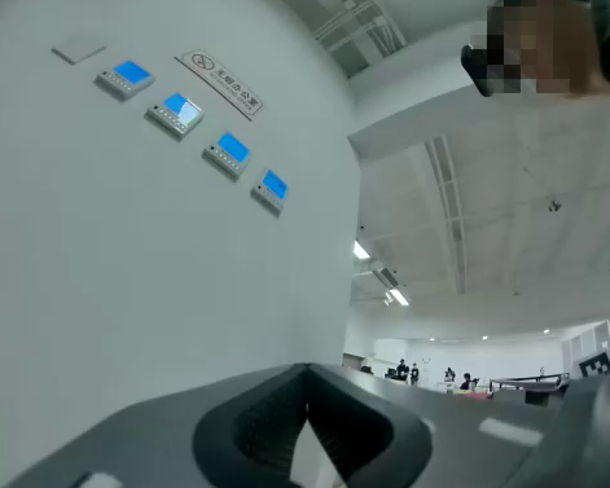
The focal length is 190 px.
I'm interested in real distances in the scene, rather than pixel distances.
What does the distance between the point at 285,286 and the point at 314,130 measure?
0.59 m

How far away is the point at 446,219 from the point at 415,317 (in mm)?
3082

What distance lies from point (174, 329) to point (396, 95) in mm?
1285

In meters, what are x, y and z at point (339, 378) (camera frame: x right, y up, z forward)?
(0.017, -0.062, 0.078)

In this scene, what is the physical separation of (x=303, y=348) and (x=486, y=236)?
3.72 metres

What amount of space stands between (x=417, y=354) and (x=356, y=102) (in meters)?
6.05

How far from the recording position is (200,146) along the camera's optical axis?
343 millimetres

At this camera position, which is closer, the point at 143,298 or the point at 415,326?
the point at 143,298

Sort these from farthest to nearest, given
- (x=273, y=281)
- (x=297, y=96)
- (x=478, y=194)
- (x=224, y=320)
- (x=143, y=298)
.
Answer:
(x=478, y=194) > (x=297, y=96) > (x=273, y=281) > (x=224, y=320) > (x=143, y=298)

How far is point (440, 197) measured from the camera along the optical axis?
2217 mm

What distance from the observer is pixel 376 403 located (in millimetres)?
55

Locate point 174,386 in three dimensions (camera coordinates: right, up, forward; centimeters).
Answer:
(-19.6, -20.5, 21.4)

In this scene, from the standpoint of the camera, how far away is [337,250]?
0.63 m

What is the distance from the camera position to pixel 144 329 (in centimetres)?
21.2

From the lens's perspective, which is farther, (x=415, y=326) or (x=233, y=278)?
(x=415, y=326)

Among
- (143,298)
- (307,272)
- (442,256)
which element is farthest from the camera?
(442,256)

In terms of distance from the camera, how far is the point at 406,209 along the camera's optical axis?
103.15 inches

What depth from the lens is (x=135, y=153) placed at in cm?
24.9

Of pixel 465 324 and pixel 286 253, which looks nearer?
pixel 286 253

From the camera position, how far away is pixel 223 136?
376 millimetres

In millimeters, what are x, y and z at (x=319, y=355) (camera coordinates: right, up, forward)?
(37, -285, 454)

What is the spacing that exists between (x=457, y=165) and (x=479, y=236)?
149.9 cm

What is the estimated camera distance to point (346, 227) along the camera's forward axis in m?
0.70
